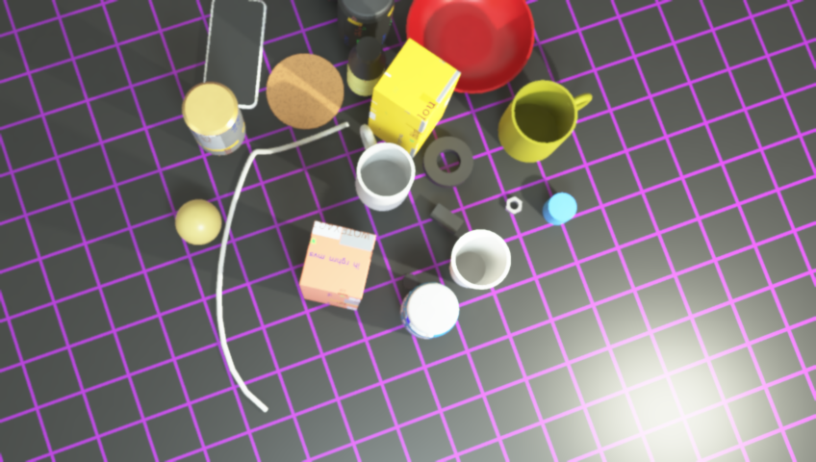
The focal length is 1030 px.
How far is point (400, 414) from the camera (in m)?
1.32
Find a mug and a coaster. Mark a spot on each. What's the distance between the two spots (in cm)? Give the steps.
Mug: at (383, 173), depth ≈ 135.5 cm
Coaster: at (305, 91), depth ≈ 136.2 cm
Gap across the image ≈ 15.0 cm
Depth gap = 136.2 − 135.5 = 0.7 cm
Total distance = √(gap across the image² + depth gap²) = √(15.0² + 0.7²) = 15.0 cm
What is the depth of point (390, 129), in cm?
128.9
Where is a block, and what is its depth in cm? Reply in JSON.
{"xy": [446, 218], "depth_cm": 133.6}
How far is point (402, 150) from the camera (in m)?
1.27
